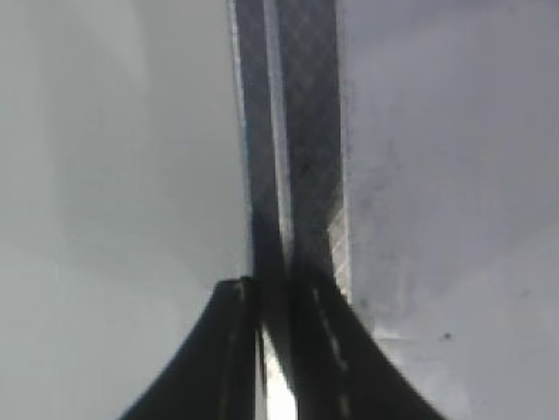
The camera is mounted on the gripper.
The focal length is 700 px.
The vector from the surface at 247,284 to the surface at 161,36 has a length of 0.043 m.
When the surface at 53,295 and the surface at 548,17 are compared by distance to the camera, the closer is the surface at 548,17.
In this image, the depth of the surface at 41,41 is roughly 0.111 m.
